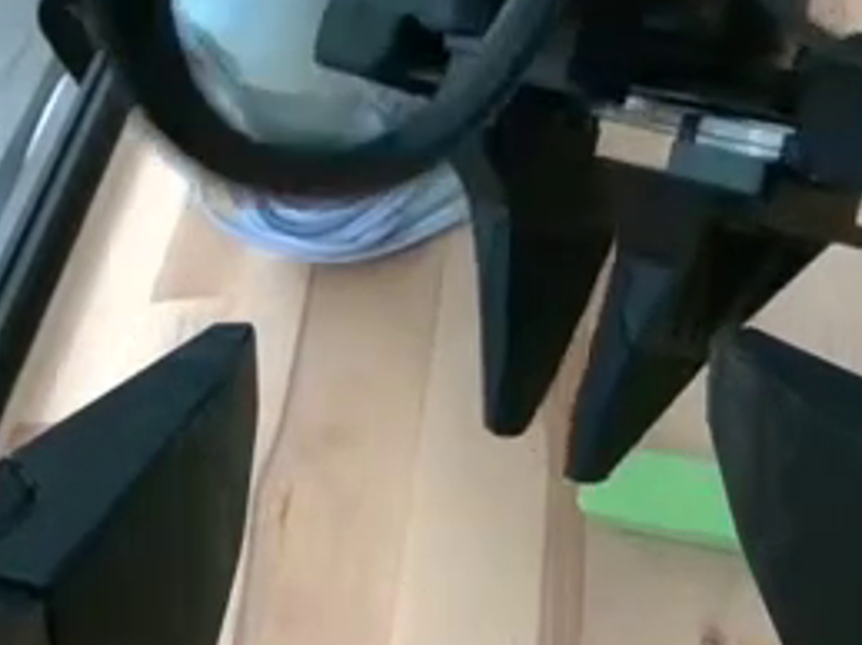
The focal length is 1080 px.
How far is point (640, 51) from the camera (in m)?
0.210
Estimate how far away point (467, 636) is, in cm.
31.0
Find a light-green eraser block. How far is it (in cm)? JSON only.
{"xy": [660, 497], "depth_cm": 30.9}
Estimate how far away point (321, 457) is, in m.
0.370
